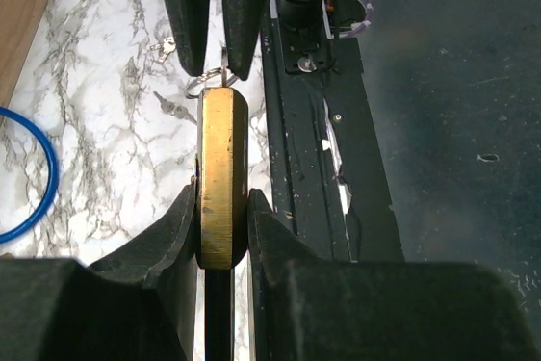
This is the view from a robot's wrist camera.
From this vantage point, how far off is the brass padlock? Write numbers in words. Answer: Ten centimetres
How long is the brass padlock from one end to the other? Write numbers in words. Answer: Five centimetres
